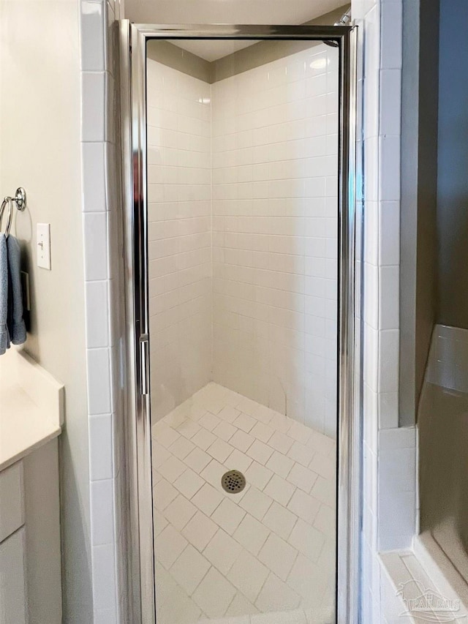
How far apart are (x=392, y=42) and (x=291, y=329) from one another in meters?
0.95

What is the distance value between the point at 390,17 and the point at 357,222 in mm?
444

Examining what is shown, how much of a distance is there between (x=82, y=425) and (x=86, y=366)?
16cm

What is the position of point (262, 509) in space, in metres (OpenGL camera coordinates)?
(0.10, -0.70, -1.44)

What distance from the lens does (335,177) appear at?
44.9 inches

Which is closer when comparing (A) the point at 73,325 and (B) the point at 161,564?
(A) the point at 73,325

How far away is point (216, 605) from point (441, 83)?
61.2 inches

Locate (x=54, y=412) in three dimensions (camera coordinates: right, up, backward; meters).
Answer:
(-0.48, -0.27, -1.08)

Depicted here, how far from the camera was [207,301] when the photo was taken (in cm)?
150

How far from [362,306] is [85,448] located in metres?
0.78

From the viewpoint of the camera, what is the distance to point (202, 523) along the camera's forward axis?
137 centimetres

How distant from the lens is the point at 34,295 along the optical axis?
3.98 feet

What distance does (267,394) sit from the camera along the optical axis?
5.13 feet

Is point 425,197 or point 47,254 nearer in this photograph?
point 425,197

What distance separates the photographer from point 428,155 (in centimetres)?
91

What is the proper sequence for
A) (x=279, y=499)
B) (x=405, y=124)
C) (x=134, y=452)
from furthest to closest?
(x=279, y=499) > (x=134, y=452) > (x=405, y=124)

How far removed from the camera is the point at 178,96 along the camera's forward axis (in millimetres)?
1310

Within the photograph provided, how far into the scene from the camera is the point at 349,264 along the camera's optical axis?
1054 millimetres

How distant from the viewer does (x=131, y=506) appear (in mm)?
1084

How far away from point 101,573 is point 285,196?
1.31 m

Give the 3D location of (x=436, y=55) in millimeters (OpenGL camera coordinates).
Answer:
(444, 562, -894)

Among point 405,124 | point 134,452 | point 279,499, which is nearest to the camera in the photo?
point 405,124

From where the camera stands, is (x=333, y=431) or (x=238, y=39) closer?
(x=238, y=39)
